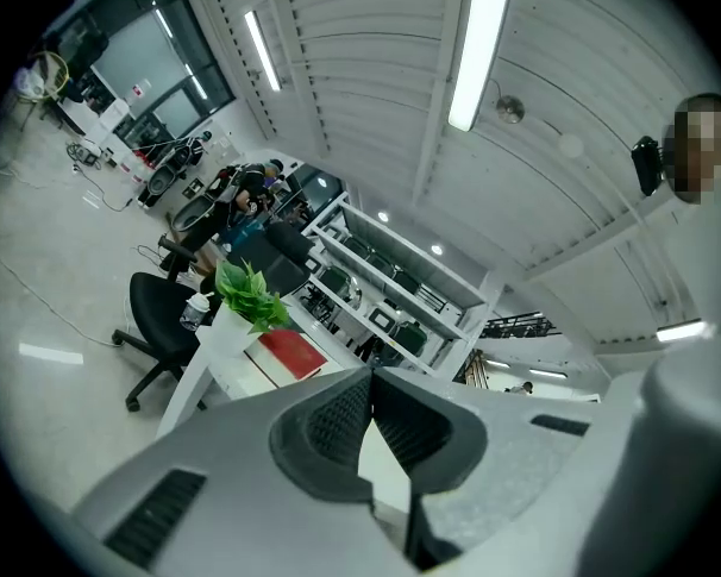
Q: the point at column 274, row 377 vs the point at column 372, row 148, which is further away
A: The point at column 372, row 148.
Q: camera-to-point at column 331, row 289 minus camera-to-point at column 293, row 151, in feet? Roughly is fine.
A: -7 feet.
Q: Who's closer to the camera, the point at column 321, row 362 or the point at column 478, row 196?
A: The point at column 321, row 362.
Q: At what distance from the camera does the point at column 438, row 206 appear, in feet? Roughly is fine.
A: 8 feet.
